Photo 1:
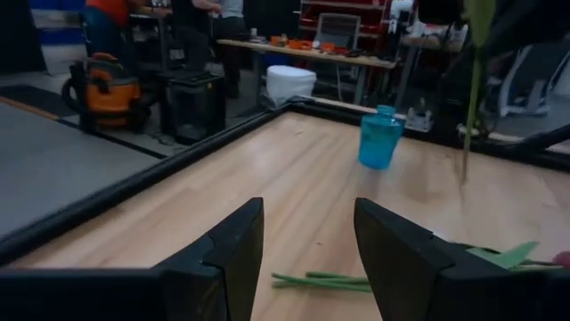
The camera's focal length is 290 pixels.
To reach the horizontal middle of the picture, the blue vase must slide left.
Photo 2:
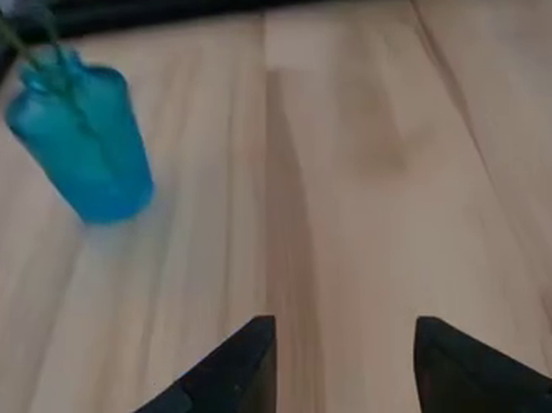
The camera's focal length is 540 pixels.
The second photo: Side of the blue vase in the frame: left.
